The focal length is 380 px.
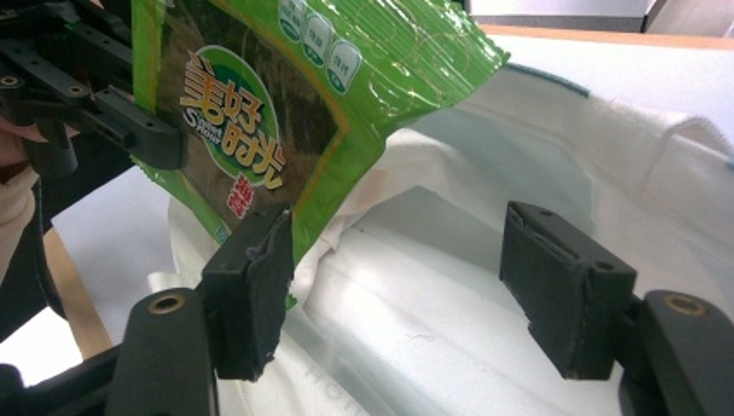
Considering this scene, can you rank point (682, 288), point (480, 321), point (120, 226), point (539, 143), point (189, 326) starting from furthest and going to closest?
1. point (120, 226)
2. point (480, 321)
3. point (539, 143)
4. point (682, 288)
5. point (189, 326)

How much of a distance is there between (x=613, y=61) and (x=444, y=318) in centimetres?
30.7

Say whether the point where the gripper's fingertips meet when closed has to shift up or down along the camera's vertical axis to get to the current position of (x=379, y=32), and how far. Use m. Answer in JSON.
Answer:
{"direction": "up", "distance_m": 0.054}

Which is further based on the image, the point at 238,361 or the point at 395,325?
the point at 395,325

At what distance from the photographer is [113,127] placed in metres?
0.162

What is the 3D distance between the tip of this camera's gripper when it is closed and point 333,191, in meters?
0.024

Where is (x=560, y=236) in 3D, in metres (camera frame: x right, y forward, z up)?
(0.041, 0.080, -0.006)

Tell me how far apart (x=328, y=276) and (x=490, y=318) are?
11.5 centimetres

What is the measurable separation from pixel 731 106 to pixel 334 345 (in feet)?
1.103

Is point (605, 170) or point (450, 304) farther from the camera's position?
point (450, 304)

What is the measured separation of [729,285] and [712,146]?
0.046 meters

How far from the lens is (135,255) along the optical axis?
36.0 cm

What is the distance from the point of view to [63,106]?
0.529 ft

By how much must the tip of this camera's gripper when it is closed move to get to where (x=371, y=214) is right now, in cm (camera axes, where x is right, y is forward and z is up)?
(-0.5, 19.1, 0.1)

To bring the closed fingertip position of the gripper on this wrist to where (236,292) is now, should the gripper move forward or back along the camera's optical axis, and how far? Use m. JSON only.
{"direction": "back", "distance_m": 0.044}

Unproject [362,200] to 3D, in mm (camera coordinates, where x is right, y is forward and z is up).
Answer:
(-3, 277, 5)

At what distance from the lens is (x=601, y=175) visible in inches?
5.78

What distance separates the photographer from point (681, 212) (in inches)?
4.68

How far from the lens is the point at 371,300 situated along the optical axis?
0.251 meters

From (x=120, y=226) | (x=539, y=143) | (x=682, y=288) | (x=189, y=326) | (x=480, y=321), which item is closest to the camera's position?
(x=189, y=326)

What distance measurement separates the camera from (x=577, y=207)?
0.195 metres

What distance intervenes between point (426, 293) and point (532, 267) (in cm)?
16.3

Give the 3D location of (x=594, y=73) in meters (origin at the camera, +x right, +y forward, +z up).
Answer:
(0.215, 0.352, 0.126)

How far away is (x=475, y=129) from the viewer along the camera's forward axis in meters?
0.209

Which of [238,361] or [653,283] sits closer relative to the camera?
[238,361]

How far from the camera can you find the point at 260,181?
14.1 cm

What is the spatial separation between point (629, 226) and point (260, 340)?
14.6 centimetres
